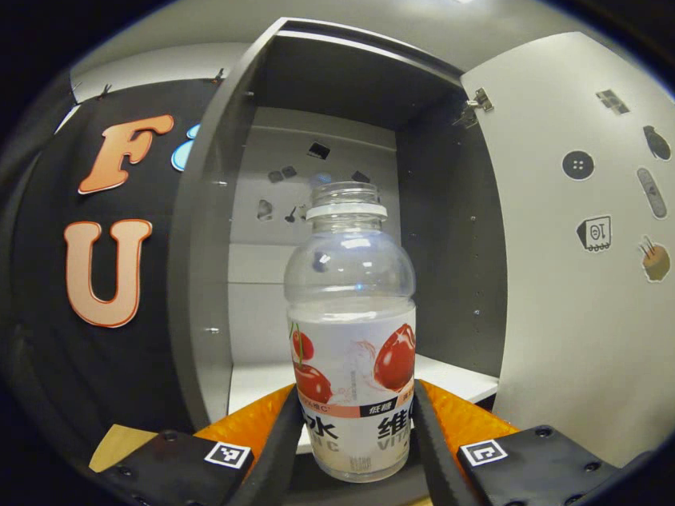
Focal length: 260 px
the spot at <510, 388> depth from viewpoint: 23.5cm
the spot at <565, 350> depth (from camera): 18.0cm
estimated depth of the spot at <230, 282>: 42.4cm
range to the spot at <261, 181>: 48.2cm
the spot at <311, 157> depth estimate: 52.7cm
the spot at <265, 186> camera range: 48.3cm
